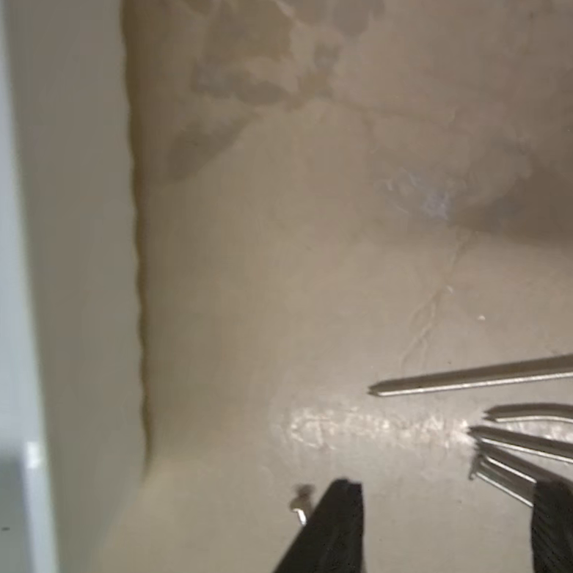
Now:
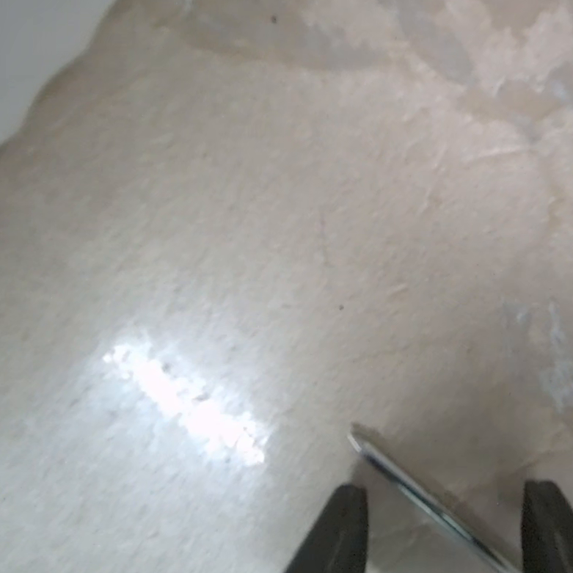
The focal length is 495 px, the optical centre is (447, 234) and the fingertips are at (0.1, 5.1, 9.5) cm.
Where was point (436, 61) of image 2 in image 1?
[264, 100]
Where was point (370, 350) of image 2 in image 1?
[336, 258]
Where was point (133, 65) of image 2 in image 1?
[164, 208]
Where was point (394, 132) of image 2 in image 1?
[271, 147]
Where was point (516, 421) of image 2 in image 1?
[430, 242]
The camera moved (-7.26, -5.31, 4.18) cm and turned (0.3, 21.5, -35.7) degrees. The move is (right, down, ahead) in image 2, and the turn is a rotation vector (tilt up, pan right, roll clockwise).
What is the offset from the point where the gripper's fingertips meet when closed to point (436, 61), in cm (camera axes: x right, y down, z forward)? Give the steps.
In image 1: (264, 100)
Lens distortion: small
Corrected for the turn = (264, 100) rotated by (-0.3, -21.5, 35.7) degrees = (171, -84)
Parallax in x = 171 − 436 = -265 px
Pixels from centre = 171 − 447 = -276 px
Depth = (focal length × move right − pixels from centre × move ahead) ÷ parallax = (495 × (-7.26) − (-276) × 4.18) ÷ (-265) = (-3593.7 − (-1153.68)) ÷ (-265) = -2440.02 ÷ (-265) = 9.2 cm
Right of the camera ≈ -0.2 cm
Down from the camera ≈ -3.0 cm
From the fingertips = (right, down, depth) − fingertips = (-0.2, -3.0, 9.2) − (0.1, 5.1, 9.5) = (-0.3, -8.1, -0.3) cm
Is that point where the fingertips would close? no
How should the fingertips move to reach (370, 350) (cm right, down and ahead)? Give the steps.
In image 1: (336, 258)
Lens distortion: small
Corrected for the turn = (336, 258) rotated by (-0.3, -21.5, 35.7) degrees = (133, 120)
Parallax in x = 133 − 370 = -237 px
Pixels from centre = 133 − 447 = -314 px
Depth = (focal length × move right − pixels from centre × move ahead) ÷ parallax = (495 × (-7.26) − (-314) × 4.18) ÷ (-237) = (-3593.7 − (-1312.52)) ÷ (-237) = -2281.18 ÷ (-237) = 9.6 cm
Right of the camera ≈ -1.5 cm
Down from the camera ≈ 2.1 cm
From the fingertips = (right, down, depth) − fingertips = (-1.5, 2.1, 9.6) − (0.1, 5.1, 9.5) = (-1.6, -3.0, 0.1) cm
Is that point where the fingertips would close? no
